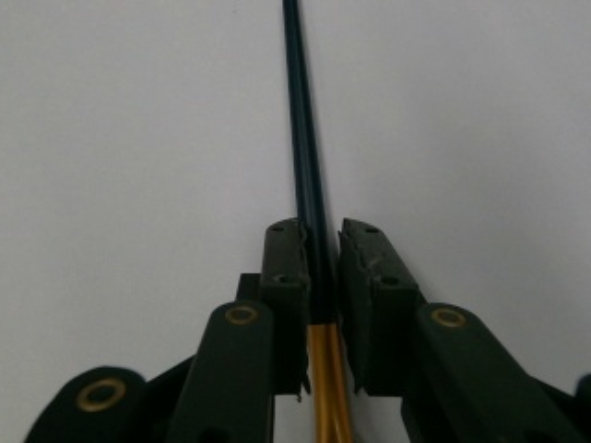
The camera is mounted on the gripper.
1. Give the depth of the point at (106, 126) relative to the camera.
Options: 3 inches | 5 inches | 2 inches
5 inches
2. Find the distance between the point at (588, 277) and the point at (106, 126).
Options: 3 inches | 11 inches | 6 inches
6 inches
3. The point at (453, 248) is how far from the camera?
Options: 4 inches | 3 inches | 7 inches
4 inches
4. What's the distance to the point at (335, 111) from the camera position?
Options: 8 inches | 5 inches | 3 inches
5 inches
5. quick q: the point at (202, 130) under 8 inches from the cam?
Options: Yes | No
Yes
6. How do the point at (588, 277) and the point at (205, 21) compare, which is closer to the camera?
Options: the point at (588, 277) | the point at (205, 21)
the point at (588, 277)
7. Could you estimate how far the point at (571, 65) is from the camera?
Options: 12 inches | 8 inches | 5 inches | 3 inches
5 inches
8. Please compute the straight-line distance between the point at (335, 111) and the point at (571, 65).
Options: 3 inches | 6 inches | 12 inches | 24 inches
3 inches
